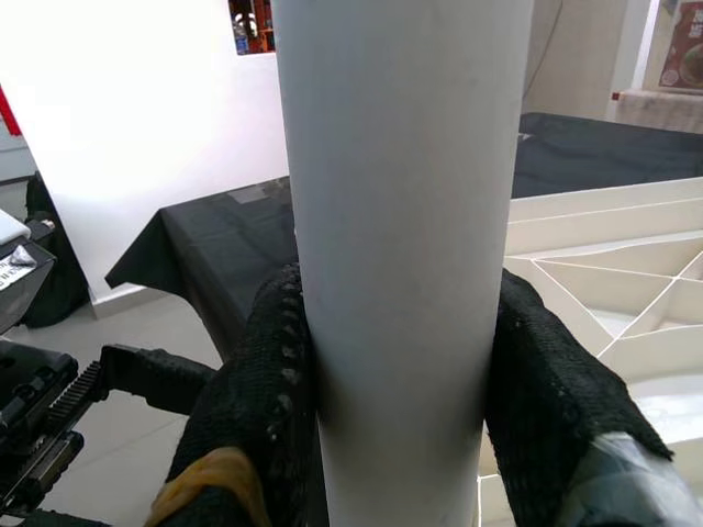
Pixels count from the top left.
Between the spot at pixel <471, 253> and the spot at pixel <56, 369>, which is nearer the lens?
the spot at pixel <471, 253>

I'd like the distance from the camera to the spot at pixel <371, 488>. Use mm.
81 mm

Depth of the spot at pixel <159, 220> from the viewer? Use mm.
660 mm

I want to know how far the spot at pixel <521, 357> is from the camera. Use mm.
68 mm

